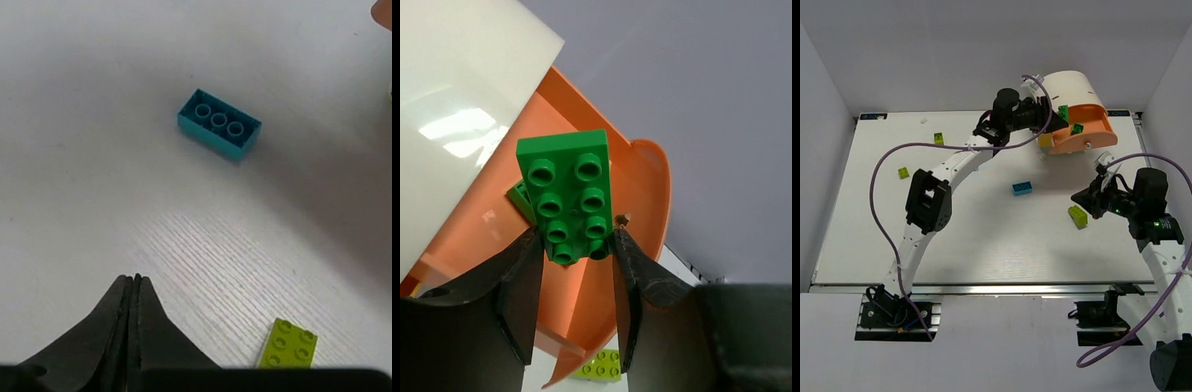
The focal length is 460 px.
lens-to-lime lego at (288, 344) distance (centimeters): 31.1
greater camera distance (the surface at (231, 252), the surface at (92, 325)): surface at (231, 252)
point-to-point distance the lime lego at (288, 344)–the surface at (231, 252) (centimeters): 8.6
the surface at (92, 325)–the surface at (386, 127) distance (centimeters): 37.5
